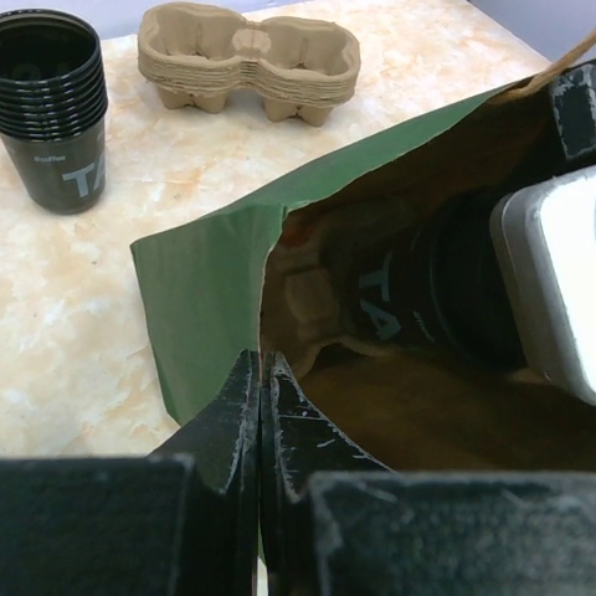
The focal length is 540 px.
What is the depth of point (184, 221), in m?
0.472
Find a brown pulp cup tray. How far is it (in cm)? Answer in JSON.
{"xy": [306, 55], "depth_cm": 56.2}
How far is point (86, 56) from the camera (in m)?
0.393
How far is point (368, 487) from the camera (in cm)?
3.2
